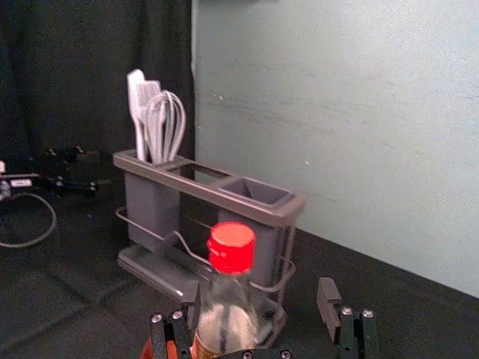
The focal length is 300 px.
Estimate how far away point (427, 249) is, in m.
0.704
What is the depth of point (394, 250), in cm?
75.1
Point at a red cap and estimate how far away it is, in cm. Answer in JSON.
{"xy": [232, 241], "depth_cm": 18.8}
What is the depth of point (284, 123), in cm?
83.8
